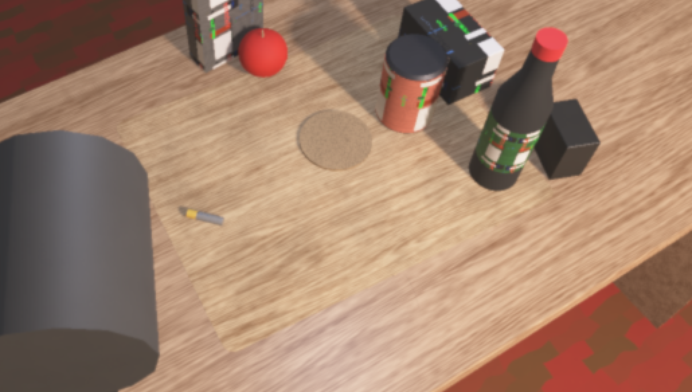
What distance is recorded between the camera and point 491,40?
0.95 meters

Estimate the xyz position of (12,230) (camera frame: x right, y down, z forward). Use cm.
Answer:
(-11.6, 1.2, 24.7)

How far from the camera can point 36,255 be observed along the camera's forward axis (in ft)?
0.80

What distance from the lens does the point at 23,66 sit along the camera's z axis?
2.16 metres

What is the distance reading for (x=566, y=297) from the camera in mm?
851

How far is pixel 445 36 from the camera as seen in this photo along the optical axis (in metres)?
0.95

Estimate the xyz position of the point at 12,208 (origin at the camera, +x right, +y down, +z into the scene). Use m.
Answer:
(-0.118, 0.005, 0.251)

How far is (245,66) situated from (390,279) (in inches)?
13.30

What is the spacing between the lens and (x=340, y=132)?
94.1cm

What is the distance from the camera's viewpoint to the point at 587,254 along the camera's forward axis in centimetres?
88.3

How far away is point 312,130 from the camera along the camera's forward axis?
3.079ft

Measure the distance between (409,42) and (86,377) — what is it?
0.69m
